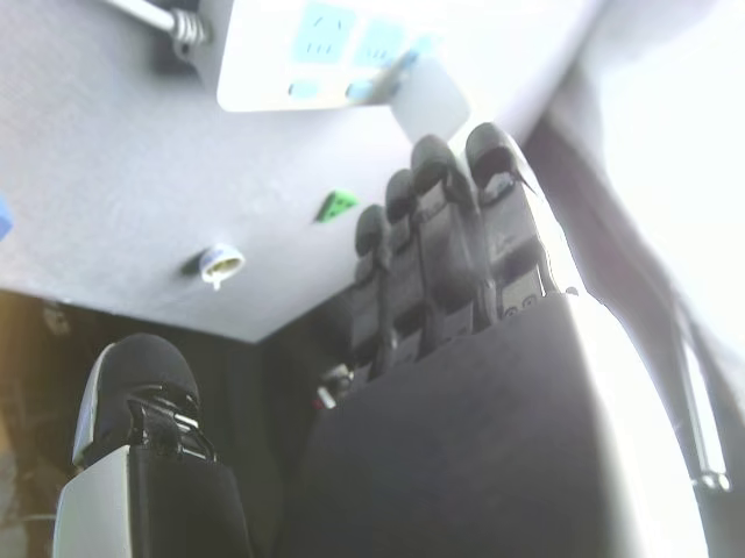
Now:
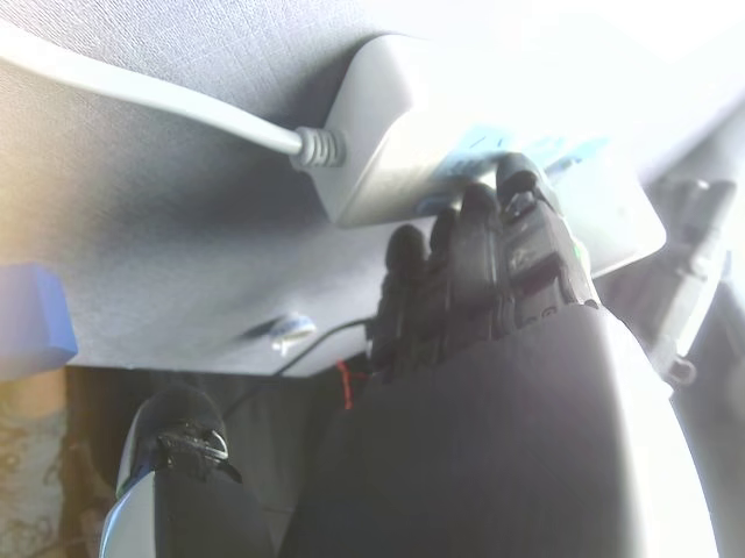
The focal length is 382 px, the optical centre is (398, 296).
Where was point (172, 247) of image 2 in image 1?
[87, 143]
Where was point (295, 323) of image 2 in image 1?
[221, 252]
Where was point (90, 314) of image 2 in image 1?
[20, 221]
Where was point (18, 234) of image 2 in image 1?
out of view
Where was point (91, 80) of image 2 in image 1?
out of view
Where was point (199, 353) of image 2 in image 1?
[134, 291]
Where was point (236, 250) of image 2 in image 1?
[146, 154]
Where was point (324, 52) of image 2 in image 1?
out of view
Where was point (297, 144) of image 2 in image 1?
[171, 21]
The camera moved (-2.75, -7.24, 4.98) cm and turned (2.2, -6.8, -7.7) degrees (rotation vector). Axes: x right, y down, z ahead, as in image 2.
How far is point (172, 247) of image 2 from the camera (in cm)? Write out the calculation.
In image 1: (87, 143)
Lens distortion: small
With the camera's turn undone = (87, 143) rotated by (-2.2, 6.8, 7.7) degrees = (179, 138)
Disparity in y = 138 - 247 = -109 px
Pixels from centre = 138 - 296 = -158 px
Depth = (focal length × move down - pixels from centre × move ahead) / disparity = (382 × (-7.24) - (-158) × 4.98) / (-109) = (-2765.68 - (-786.84)) / (-109) = -1978.84 / (-109) = 18.2 cm
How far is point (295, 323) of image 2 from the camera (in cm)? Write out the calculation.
In image 1: (221, 252)
Lens distortion: small
With the camera's turn undone = (221, 252) rotated by (-2.2, 6.8, 7.7) degrees = (280, 249)
Disparity in y = 249 - 323 = -74 px
Pixels from centre = 249 - 296 = -47 px
Depth = (focal length × move down - pixels from centre × move ahead) / disparity = (382 × (-7.24) - (-47) × 4.98) / (-74) = (-2765.68 - (-234.06)) / (-74) = -2531.62 / (-74) = 34.2 cm
